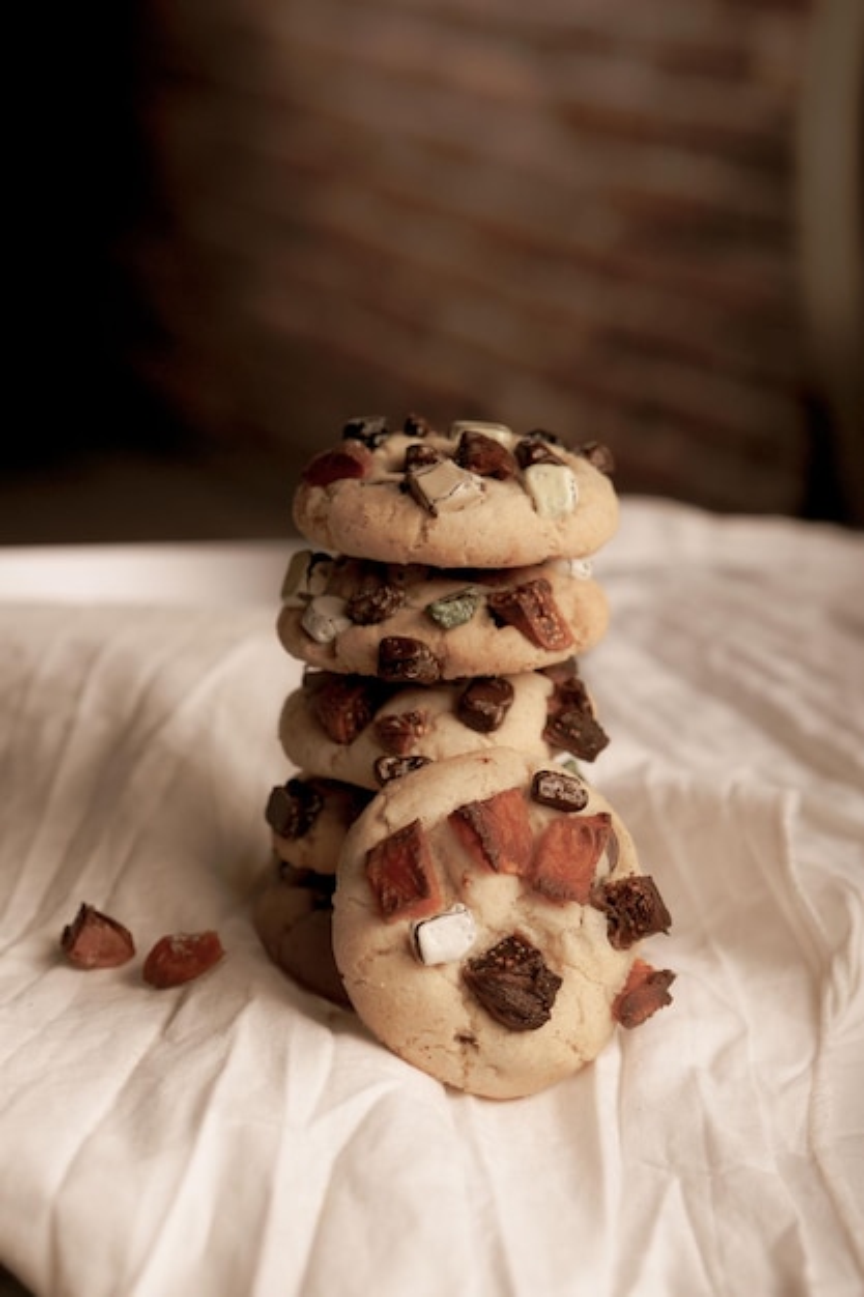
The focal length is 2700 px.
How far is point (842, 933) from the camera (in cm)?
64.6
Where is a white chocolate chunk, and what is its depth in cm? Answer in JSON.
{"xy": [446, 487], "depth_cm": 59.8}
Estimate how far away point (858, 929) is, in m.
0.64
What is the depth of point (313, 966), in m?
0.62
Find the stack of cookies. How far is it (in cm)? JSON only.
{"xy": [454, 759], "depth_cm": 60.7}
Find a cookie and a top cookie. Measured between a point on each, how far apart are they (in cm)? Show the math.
Cookie: at (496, 923), depth ≈ 59.3 cm
Top cookie: at (456, 496), depth ≈ 59.9 cm
Offset across the image ≈ 9.4 cm
Depth offset = 59.9 - 59.3 = 0.6 cm
Total distance = sqrt(offset across the image^2 + depth offset^2) = sqrt(9.4^2 + 0.6^2) = 9.4 cm
